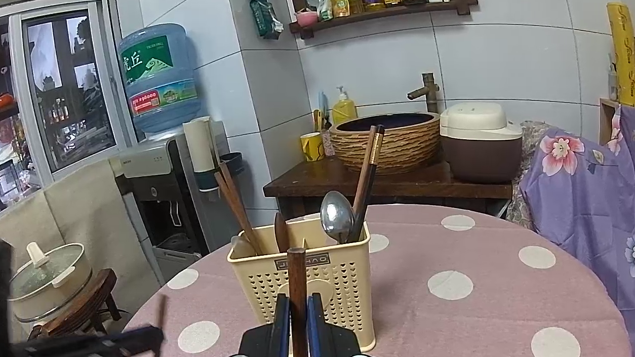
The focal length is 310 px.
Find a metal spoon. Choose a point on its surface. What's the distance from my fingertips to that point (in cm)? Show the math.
Where the fingertips would meet: pixel (300, 309), depth ≈ 12.9 cm
Metal spoon: pixel (337, 211), depth ≈ 33.6 cm
Forward = object depth − fingertip depth = 33.6 − 12.9 = 20.7 cm
Right of the fingertips ≈ 4.2 cm
Down from the fingertips ≈ -5.0 cm
Distance = √(forward² + right² + down²) = √(20.7² + 4.2² + (-5.0)²) = 21.7 cm
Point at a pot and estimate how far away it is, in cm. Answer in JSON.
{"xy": [53, 277], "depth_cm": 56.6}
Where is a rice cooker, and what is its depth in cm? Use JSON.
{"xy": [480, 143], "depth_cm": 63.7}
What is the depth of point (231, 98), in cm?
103.2
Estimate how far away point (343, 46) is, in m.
1.130
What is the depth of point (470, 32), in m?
0.866
